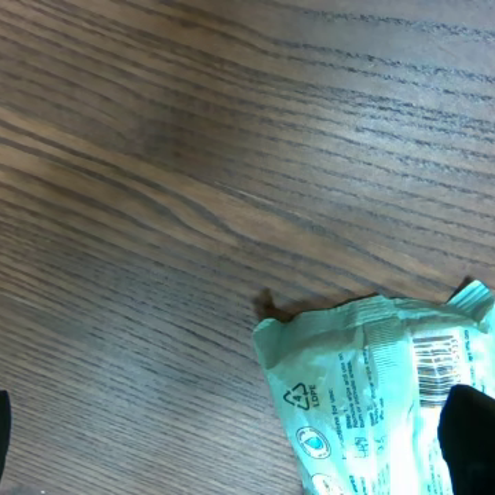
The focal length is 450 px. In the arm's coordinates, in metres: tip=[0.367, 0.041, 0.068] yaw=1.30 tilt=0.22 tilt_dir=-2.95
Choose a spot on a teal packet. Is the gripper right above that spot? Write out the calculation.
Teal packet: pixel (366, 362)
Going straight down, the gripper lands at: (232, 288)
Error right in the picture: about 0.045 m
Error up in the picture: about -0.017 m
Picture right, in the arm's axes = (cos(yaw), sin(yaw)) = (cos(1.30), sin(1.30)) = (0.267, 0.964)
Picture up, in the arm's axes = (-sin(yaw), cos(yaw)) = (-0.964, 0.267)
Move = error right * picture right + error up * picture up = 0.045 * (0.267, 0.964) + (-0.017) * (-0.964, 0.267) = (0.028, 0.039) m
New position = tip + move = (0.367, 0.041) + (0.028, 0.039) = (0.395, 0.080) m
Distance to move = sqrt(0.028^2 + 0.039^2) = 0.048 m
Lined up (within 0.02 m)? 0.048 >= 0.02, so no
